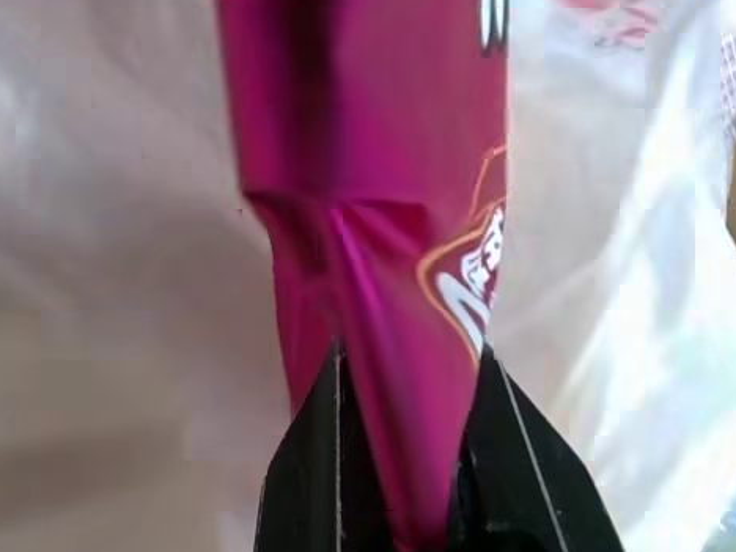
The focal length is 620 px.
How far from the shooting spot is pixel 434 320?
0.068m

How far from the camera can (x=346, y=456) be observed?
0.206ft

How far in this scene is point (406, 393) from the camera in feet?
0.215

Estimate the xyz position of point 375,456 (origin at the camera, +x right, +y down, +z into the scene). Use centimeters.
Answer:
(0.1, 1.9, 6.4)

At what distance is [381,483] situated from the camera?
0.064 meters

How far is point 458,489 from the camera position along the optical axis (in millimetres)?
65

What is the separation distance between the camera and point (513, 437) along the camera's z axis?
0.066m

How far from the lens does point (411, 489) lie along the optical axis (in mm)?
63

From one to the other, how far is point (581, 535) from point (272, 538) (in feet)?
0.098

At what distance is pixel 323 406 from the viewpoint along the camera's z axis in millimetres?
65

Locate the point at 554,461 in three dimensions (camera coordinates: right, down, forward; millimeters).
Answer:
(19, 19, 66)

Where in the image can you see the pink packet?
(367, 114)
